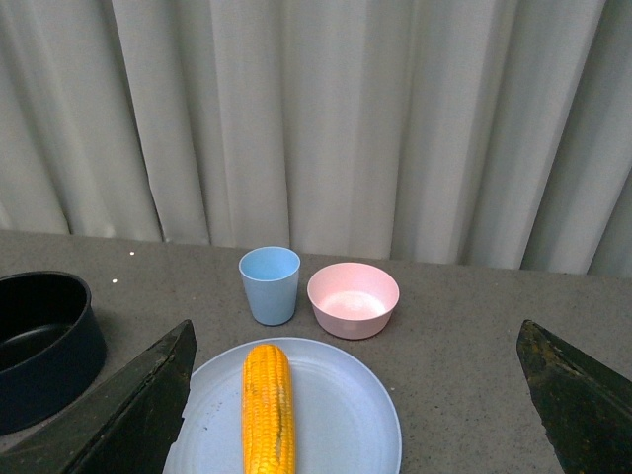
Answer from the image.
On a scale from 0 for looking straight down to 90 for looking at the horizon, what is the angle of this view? 60 deg
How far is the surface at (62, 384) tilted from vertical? 6 deg
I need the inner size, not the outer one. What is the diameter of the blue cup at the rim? 6.9 centimeters
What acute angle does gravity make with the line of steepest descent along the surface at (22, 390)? 7 deg
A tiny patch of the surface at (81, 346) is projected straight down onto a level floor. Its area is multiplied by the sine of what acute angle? 4 deg
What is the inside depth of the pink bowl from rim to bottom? 4.2 centimeters
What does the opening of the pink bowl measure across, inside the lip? 11.0 centimeters
